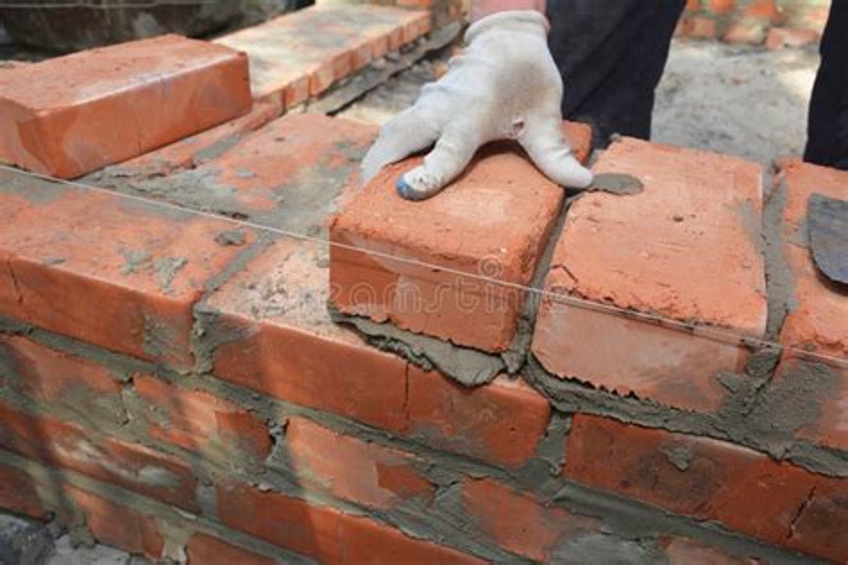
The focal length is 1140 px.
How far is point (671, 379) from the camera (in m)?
0.70
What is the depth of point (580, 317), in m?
0.70
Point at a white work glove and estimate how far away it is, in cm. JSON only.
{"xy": [483, 109], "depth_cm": 78.8}
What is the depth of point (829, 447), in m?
0.69
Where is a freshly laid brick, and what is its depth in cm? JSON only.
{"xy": [351, 365], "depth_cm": 75.2}
